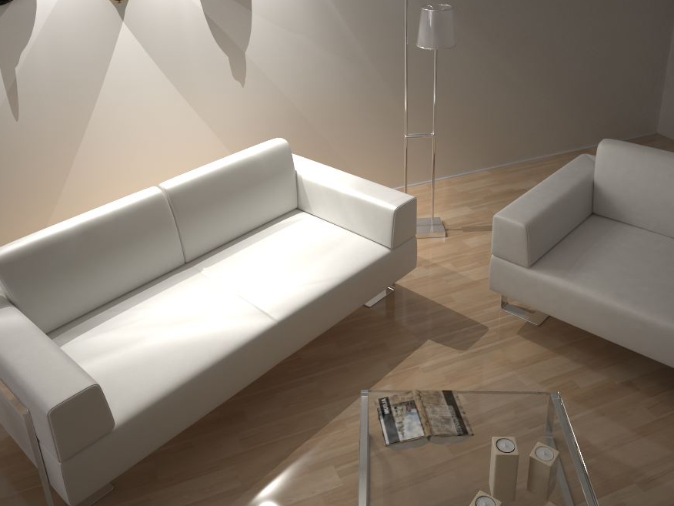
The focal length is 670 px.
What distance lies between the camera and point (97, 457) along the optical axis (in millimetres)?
2218

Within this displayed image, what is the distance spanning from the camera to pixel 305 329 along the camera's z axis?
2.79m

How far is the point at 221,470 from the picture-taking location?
101 inches

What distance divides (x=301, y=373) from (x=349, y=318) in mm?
428

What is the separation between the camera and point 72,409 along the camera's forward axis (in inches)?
81.8

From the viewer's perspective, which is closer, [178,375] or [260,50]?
[178,375]

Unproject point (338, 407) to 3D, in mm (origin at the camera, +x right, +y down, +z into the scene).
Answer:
(7, 605, 2811)

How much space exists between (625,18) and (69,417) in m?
4.26

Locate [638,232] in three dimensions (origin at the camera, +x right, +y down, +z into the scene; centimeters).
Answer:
(138, -9, 310)

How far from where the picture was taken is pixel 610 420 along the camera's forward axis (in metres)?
2.71

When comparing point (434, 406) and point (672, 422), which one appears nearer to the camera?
point (434, 406)

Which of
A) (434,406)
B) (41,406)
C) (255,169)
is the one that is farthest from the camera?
(255,169)

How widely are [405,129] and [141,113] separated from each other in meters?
1.44

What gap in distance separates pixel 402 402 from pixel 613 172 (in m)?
1.57

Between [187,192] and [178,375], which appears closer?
[178,375]

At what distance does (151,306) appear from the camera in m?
2.74

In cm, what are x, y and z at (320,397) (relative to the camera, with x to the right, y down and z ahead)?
(-7, 57, 287)

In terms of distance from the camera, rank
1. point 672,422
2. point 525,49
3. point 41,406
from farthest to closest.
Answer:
point 525,49, point 672,422, point 41,406

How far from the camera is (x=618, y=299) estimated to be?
2.71m

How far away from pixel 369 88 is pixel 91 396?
8.40 ft

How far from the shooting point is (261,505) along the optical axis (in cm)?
244

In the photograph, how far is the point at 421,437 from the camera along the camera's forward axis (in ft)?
7.44

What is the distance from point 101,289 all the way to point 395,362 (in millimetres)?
1270
